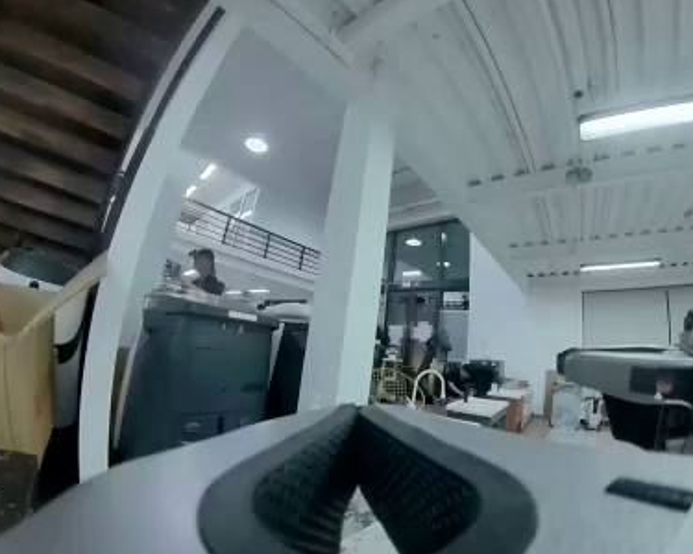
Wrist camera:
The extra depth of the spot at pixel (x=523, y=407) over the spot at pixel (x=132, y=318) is 1.70m.
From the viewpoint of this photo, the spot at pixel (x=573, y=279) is 4.83m away.
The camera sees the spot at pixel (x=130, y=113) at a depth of 1.37m.
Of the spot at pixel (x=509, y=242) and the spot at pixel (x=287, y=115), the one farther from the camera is the spot at pixel (x=287, y=115).
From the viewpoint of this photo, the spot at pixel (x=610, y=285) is 4.32m away.
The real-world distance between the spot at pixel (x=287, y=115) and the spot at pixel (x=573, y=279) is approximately 6.69m.
